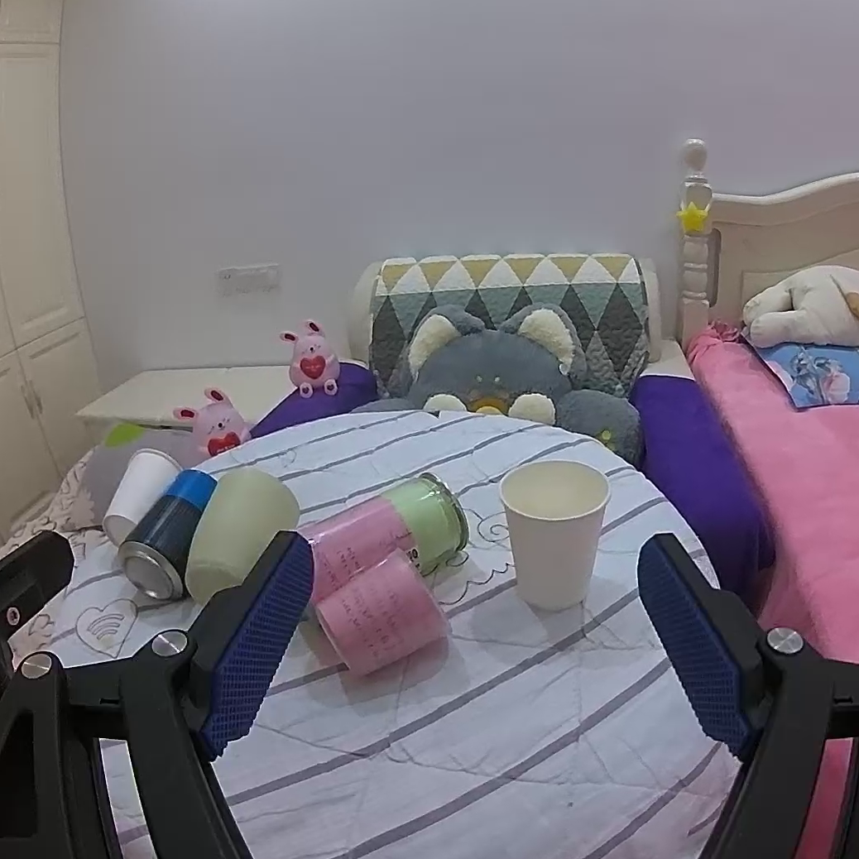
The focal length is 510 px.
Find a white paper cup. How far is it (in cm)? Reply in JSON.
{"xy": [554, 503], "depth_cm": 34.1}
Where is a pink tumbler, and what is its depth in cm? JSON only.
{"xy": [383, 615], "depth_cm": 27.4}
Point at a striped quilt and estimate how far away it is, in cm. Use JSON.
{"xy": [535, 765], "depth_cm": 21.9}
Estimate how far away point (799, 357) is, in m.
0.914
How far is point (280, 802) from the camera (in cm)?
19.7
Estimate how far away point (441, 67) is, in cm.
107.5
